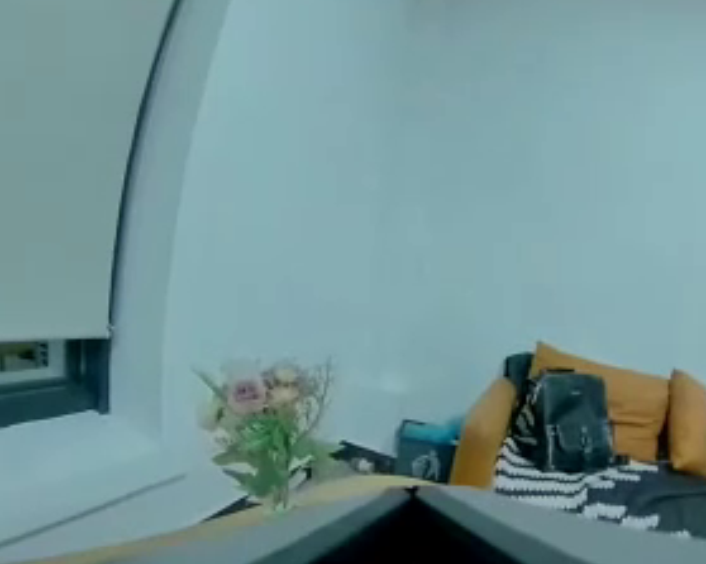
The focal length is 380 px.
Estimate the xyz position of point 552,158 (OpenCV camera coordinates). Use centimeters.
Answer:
(79.9, -50.8, 137.7)

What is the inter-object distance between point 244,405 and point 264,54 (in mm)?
895

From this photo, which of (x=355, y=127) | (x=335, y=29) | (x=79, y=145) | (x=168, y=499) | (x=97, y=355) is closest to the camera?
(x=79, y=145)

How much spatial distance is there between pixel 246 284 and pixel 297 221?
0.262m

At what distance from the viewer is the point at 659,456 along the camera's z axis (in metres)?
0.942

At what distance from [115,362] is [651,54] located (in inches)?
87.27

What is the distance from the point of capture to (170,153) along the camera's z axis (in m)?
0.841

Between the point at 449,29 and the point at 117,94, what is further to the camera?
the point at 449,29

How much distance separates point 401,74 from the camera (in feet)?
5.074

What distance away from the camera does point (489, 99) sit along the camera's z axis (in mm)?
1492

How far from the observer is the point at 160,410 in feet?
2.787

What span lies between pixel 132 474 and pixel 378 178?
1.314 metres

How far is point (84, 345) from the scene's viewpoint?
0.965 metres

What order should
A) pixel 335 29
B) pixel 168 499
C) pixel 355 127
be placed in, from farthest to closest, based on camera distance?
pixel 355 127, pixel 335 29, pixel 168 499

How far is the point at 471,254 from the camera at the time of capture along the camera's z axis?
59.95 inches

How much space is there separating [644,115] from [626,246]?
21.80 inches

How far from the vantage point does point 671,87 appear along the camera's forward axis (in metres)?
1.143

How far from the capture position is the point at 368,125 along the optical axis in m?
1.408

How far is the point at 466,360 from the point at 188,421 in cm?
107.9

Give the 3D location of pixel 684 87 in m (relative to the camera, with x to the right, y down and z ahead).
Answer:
(1.322, -0.808, 1.118)

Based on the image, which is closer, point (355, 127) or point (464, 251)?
point (355, 127)

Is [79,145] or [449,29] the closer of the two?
[79,145]

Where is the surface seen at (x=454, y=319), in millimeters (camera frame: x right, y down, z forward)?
(421, 160, 1549)
